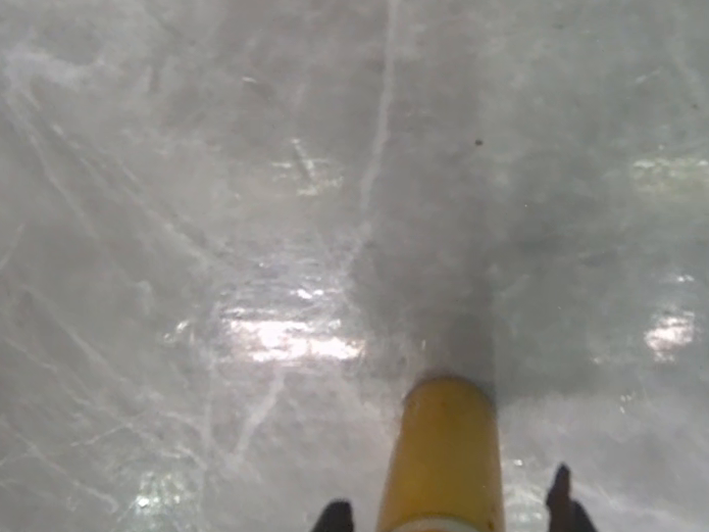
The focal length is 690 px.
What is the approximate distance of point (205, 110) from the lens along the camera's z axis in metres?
0.12

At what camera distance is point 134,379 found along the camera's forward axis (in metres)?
0.14

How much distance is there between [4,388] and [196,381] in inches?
1.44

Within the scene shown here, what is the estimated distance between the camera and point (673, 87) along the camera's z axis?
0.10 m

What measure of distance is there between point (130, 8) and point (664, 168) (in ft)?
0.29

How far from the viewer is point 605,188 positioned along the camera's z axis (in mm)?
108

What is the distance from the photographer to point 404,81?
0.11 meters

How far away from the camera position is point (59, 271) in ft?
0.43

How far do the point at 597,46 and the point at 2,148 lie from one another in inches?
3.97

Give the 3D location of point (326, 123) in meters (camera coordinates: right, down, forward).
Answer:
(-0.004, -0.022, 0.113)

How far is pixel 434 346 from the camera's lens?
12.5cm

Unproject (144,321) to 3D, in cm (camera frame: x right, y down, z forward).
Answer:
(-3.6, 0.8, 13.3)

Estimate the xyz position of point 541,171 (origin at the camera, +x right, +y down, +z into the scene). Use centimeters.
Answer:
(3.1, -1.5, 10.9)

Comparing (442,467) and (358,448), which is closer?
(442,467)

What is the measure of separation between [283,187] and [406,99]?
0.084ft

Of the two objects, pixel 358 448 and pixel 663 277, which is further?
pixel 358 448

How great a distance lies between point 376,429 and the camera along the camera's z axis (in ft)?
0.44

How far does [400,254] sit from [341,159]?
18 mm

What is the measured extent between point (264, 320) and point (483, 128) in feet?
0.17

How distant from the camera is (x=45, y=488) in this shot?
0.15m

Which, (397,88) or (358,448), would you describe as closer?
(397,88)
